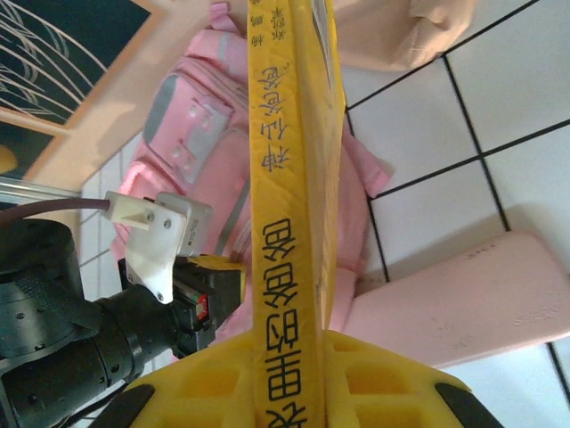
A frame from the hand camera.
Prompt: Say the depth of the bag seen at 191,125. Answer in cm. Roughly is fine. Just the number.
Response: 45

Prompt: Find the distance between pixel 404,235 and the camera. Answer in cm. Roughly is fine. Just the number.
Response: 30

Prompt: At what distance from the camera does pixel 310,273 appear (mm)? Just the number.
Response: 61

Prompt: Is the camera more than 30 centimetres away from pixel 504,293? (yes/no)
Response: No.

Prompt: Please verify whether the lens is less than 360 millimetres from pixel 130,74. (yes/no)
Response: No.

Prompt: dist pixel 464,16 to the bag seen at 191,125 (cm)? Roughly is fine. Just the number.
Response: 32

